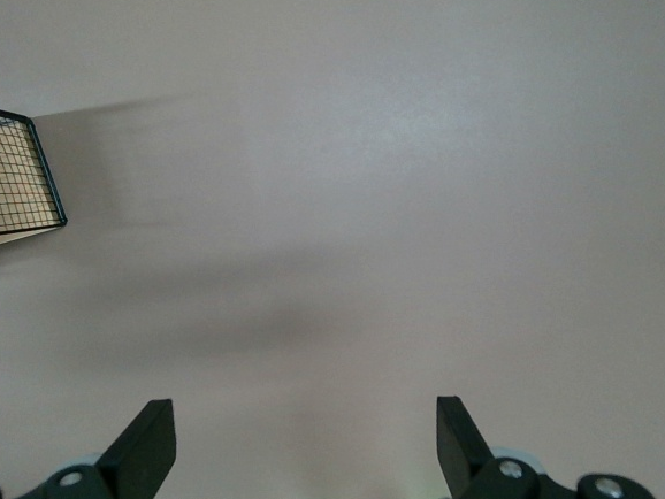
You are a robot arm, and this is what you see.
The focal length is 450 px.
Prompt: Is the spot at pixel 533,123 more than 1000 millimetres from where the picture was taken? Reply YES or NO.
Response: NO

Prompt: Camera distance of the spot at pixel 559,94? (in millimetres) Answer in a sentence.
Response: The camera is 601 millimetres from the spot at pixel 559,94.

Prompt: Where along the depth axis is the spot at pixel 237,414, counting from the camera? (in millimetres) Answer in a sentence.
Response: I'd say 686 millimetres.

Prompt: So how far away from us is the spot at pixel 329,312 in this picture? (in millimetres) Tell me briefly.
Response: Somewhere near 657 millimetres.

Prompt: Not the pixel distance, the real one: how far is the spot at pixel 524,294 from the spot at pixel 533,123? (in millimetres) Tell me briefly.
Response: Somewhere around 244 millimetres.

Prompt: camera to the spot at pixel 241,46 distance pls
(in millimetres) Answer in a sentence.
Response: It's 602 millimetres away.

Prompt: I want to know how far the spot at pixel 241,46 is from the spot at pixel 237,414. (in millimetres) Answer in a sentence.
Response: I'd say 538 millimetres.

